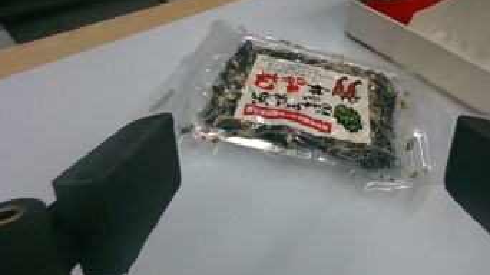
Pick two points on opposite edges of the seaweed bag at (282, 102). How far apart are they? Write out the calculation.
Real size ≈ 24.8 cm
Edges: (176, 72), (428, 144)
Size in the image = √((428 - 176)² + (144 - 72)²) = 262 px
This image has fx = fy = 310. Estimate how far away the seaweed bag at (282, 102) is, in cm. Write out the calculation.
Distance = focal length · real size / size in the image = 310 · 24.8 / 262 = 29.3 cm
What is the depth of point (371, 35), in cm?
38.0
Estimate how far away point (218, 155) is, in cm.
25.3
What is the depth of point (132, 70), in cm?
30.4
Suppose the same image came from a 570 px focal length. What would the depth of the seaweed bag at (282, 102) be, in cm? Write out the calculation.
Distance = focal length · real size / size in the image = 570 · 24.8 / 262 = 54.0 cm
